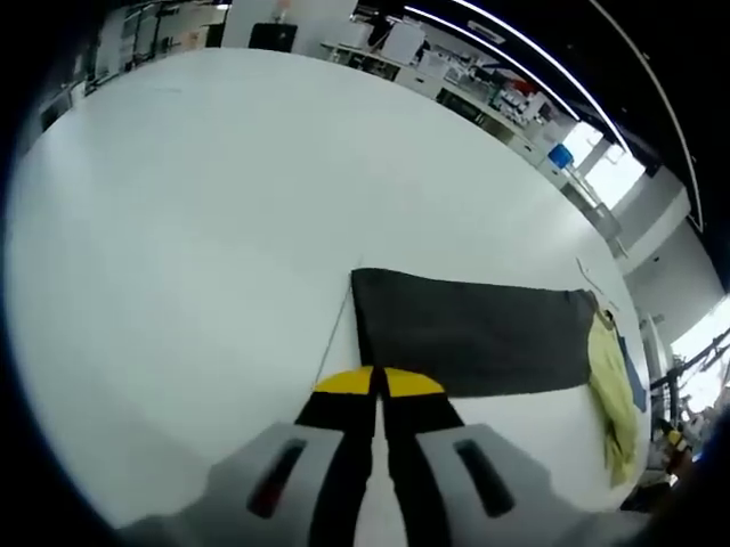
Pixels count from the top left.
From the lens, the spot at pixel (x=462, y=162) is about 390 millimeters away.
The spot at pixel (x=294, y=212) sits 183 millimeters from the camera.
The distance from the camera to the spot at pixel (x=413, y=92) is 678 millimeters.
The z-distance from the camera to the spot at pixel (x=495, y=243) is 271 millimeters.
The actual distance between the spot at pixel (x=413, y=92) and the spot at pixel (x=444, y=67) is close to 1460 millimeters.
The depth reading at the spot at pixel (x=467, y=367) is 153 millimeters.
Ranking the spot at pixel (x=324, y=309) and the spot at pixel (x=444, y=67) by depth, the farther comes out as the spot at pixel (x=444, y=67).
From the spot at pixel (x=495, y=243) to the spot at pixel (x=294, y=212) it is 231 millimeters.
